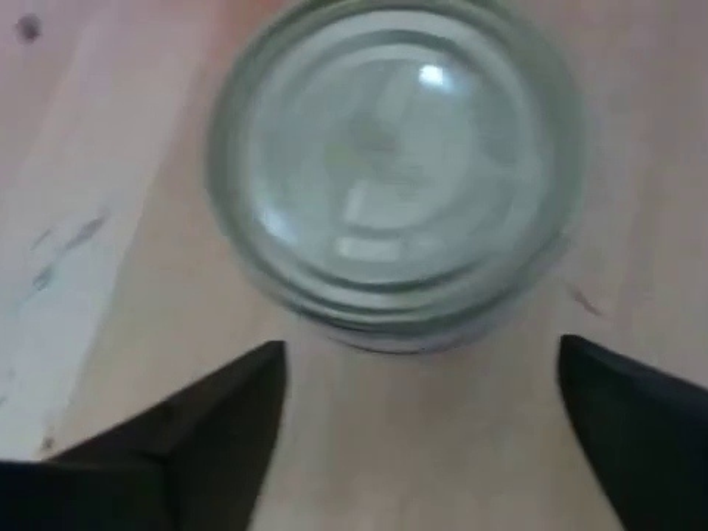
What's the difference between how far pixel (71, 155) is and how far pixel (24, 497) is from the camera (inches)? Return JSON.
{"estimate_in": 4.7}
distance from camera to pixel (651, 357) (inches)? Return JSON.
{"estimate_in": 4.7}
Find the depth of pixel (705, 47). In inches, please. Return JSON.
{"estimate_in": 5.3}
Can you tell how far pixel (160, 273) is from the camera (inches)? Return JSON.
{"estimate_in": 5.7}
